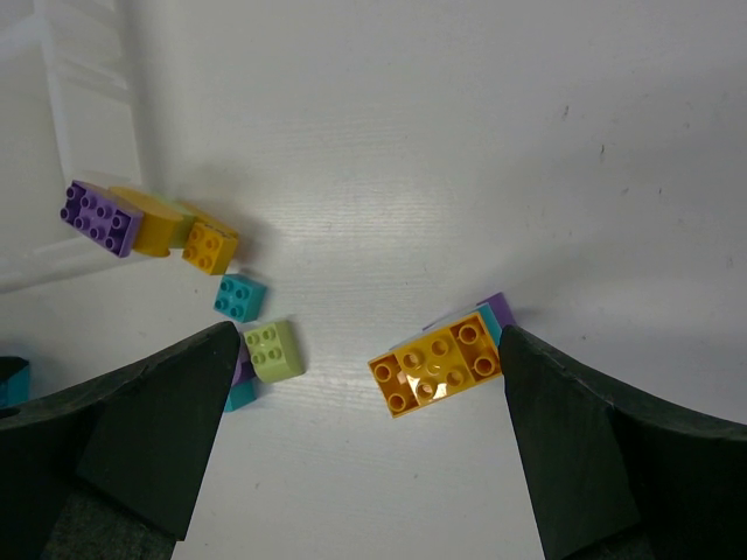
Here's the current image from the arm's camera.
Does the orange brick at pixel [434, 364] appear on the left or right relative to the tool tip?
Right
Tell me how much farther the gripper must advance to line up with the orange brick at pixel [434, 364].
2.9 cm
